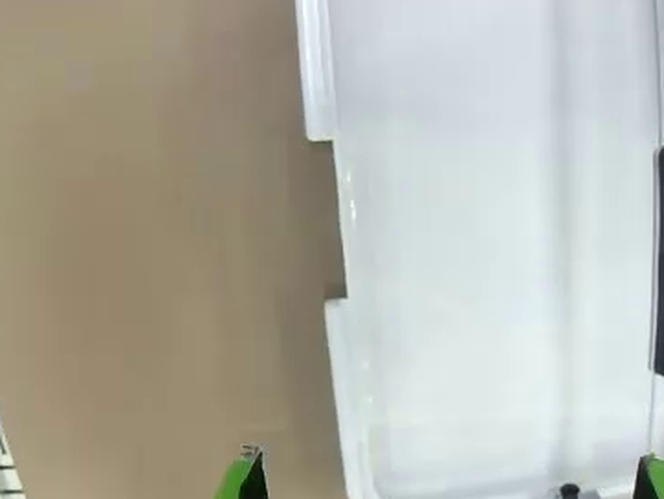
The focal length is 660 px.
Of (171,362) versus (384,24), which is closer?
(384,24)

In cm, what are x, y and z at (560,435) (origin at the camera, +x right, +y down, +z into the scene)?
(16.7, 13.6, 45.3)

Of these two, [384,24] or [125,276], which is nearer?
[384,24]

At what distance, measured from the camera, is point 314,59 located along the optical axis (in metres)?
0.38

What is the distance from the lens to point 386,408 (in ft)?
1.46

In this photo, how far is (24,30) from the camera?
396mm

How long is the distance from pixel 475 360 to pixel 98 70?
31.8 cm

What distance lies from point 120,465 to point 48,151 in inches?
9.05

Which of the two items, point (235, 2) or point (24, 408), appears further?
point (24, 408)

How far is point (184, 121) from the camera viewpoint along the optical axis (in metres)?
0.41

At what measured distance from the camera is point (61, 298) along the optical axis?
17.05 inches

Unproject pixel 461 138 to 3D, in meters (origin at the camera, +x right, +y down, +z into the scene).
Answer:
(0.080, -0.071, 0.410)

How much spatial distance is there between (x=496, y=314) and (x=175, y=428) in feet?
0.79

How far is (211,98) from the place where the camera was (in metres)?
0.41

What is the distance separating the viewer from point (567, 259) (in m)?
0.43

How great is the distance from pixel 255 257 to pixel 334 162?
0.262ft

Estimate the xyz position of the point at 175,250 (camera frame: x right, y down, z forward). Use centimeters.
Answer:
(-10.3, -0.1, 42.9)

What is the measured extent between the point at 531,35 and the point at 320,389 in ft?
0.90

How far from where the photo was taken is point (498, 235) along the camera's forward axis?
1.390 ft

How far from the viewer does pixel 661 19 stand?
1.293 ft

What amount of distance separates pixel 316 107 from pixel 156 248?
140mm
